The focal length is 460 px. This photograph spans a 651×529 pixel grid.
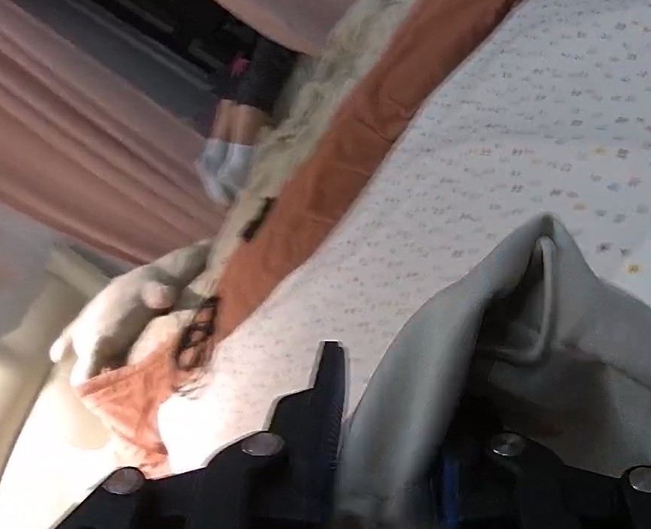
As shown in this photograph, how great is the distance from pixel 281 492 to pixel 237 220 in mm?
1213

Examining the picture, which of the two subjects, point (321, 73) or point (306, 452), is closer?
point (306, 452)

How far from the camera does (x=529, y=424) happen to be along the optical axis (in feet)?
0.32

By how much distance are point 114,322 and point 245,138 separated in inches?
26.53

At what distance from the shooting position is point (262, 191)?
116.9cm

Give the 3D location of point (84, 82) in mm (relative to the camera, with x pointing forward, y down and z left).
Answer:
(1386, -618, 873)

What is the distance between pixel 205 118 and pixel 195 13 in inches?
23.33

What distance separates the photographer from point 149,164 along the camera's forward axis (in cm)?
155.7

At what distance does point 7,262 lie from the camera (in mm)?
1644

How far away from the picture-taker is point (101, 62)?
57.12 inches

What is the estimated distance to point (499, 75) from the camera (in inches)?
19.12

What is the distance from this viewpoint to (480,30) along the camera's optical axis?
56.1cm

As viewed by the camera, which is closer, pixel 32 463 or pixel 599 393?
pixel 599 393

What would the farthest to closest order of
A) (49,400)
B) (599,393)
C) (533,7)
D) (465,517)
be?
(49,400)
(533,7)
(599,393)
(465,517)

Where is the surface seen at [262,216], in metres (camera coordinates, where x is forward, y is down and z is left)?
(0.876, -0.090, 0.121)

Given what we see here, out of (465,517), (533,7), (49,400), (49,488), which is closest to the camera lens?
(465,517)

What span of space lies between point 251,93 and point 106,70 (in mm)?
592

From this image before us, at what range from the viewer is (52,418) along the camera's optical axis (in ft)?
4.09

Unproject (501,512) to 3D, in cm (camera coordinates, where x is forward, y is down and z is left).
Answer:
(6.4, 4.1, -2.7)

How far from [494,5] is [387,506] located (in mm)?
659

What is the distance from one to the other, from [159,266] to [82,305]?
0.63 meters

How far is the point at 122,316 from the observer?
117.4cm

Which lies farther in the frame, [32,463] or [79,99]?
[79,99]
